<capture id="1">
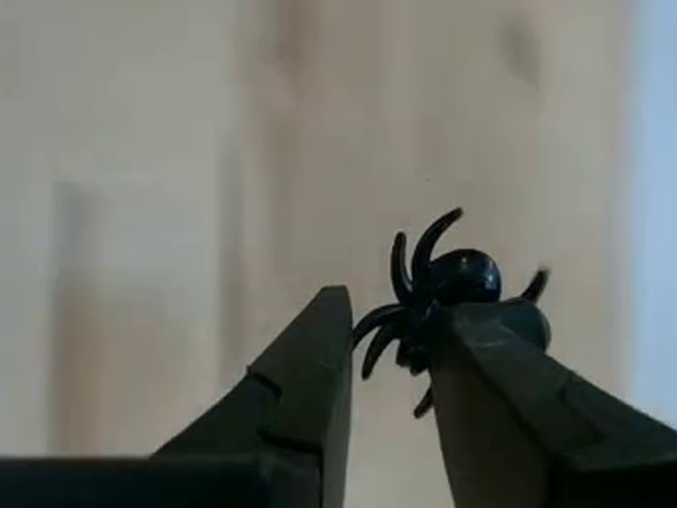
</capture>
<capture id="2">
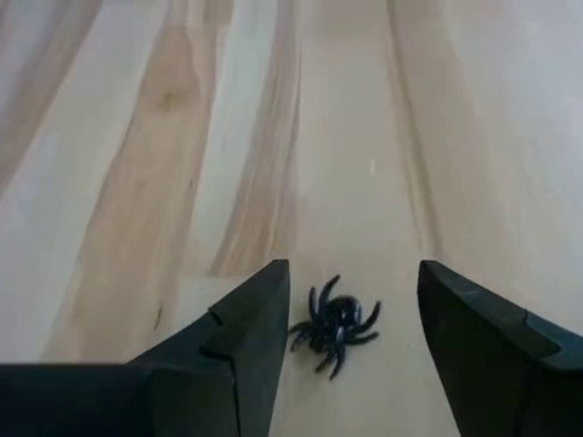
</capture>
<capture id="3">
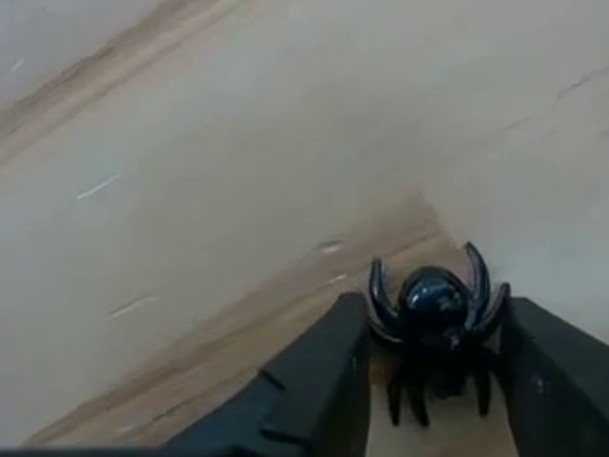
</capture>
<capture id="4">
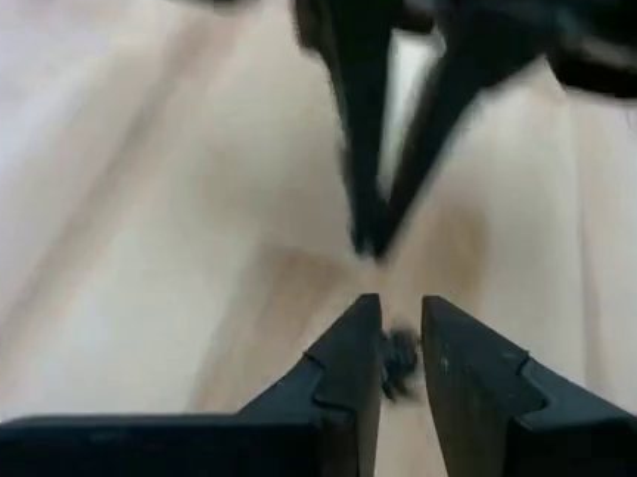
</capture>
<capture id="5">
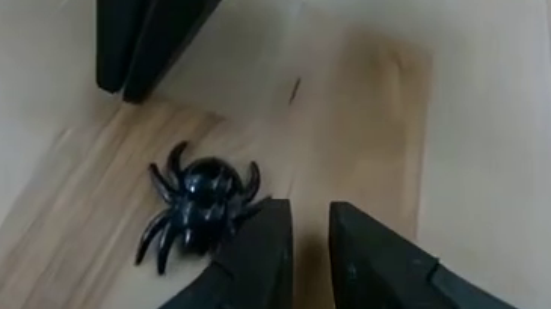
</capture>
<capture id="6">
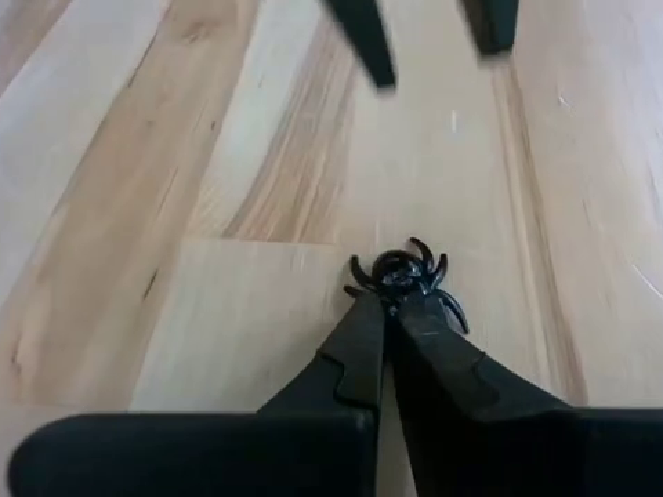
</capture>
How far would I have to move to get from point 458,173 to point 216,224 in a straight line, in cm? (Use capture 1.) 7 cm
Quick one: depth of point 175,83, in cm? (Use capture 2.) 22 cm
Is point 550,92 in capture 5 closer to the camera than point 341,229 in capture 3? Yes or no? No
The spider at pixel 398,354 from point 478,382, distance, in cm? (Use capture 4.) 9 cm
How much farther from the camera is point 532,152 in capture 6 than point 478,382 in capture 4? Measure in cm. 7 cm
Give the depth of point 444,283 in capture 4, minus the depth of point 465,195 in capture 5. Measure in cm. 5 cm
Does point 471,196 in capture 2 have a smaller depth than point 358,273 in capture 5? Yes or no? No
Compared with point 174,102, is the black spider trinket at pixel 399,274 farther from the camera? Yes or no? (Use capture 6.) No
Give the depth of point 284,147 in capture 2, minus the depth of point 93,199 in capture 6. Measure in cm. 5 cm
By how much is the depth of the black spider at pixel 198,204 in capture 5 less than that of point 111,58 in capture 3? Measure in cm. 2 cm
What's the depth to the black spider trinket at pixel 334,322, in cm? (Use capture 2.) 14 cm
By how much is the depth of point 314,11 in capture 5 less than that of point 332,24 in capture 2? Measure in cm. 10 cm
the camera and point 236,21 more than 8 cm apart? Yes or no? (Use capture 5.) Yes
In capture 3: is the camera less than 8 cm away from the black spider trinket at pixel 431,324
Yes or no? No
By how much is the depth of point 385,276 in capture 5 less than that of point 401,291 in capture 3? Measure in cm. 4 cm
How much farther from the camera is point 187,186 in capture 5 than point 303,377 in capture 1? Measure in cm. 3 cm
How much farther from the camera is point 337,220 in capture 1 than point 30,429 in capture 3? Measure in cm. 6 cm
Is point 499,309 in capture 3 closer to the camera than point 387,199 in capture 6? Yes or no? Yes
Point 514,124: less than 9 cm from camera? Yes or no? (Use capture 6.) No
